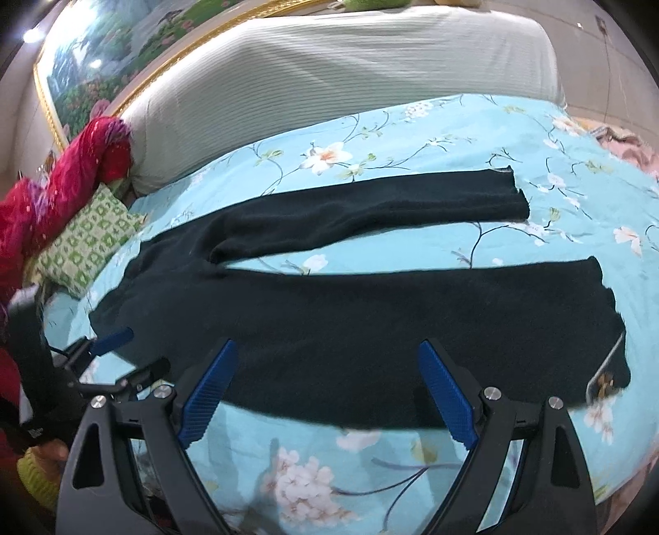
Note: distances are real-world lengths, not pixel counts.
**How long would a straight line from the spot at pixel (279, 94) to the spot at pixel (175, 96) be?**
31.2 cm

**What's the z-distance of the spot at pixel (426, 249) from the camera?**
22.2 cm

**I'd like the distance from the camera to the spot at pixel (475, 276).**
16.2 cm

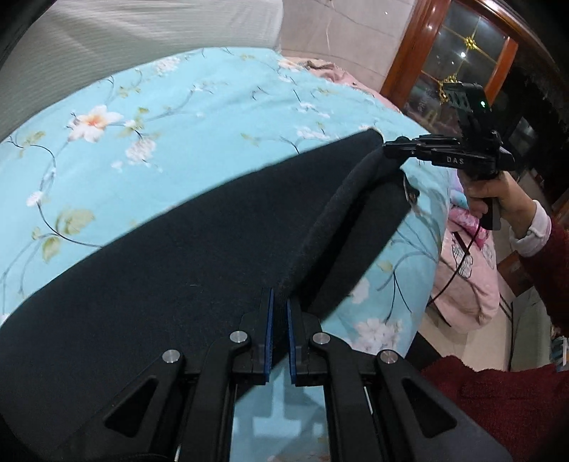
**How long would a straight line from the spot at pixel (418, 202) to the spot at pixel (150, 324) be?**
34.2 cm

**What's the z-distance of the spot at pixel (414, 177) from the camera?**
30.6 cm

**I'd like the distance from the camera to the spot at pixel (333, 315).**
17.0 cm

